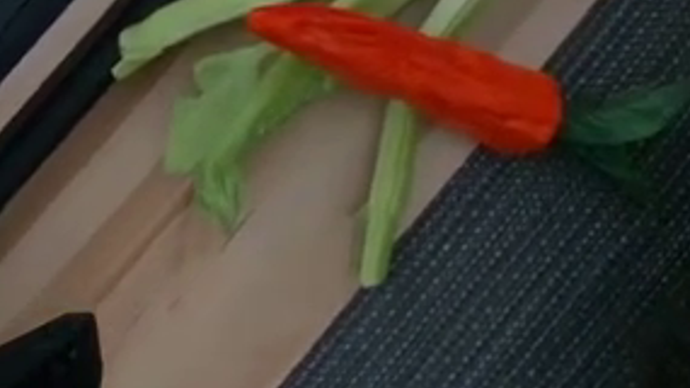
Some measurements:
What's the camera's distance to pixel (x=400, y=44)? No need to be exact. 33 cm
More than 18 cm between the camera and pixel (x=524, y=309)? yes
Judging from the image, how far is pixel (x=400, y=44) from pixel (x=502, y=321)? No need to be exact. 15 cm
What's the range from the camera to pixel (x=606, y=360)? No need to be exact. 39 cm
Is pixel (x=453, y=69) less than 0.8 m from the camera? yes
